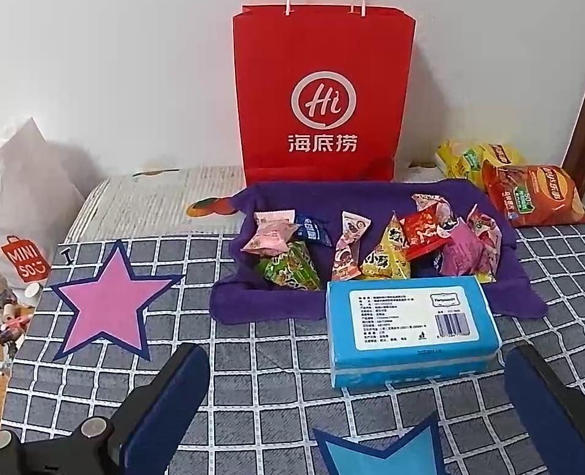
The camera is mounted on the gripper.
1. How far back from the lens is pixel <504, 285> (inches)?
14.6 inches
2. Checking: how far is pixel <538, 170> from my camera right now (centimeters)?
49.9 centimeters
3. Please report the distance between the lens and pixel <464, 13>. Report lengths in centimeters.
48.9 centimeters
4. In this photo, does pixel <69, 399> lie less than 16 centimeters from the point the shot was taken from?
nope
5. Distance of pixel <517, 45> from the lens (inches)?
20.4 inches
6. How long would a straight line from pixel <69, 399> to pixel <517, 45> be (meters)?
0.827 meters
